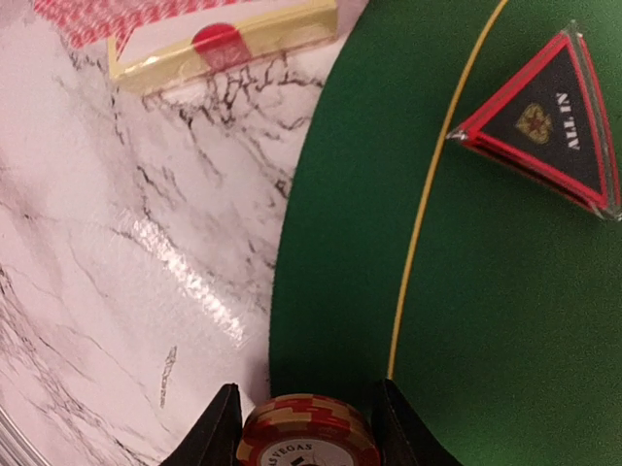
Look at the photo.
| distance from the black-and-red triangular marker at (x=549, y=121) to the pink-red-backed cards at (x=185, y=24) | 4 inches |
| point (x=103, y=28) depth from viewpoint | 3 inches |
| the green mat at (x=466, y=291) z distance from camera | 4 inches |
